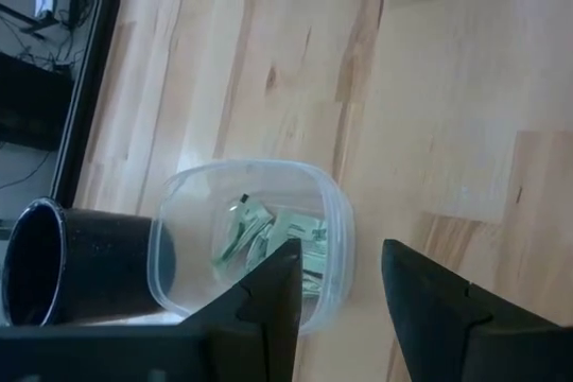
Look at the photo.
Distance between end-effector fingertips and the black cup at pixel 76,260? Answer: Straight-line range from the fingertips to the black cup at pixel 76,260: 20.3 cm.
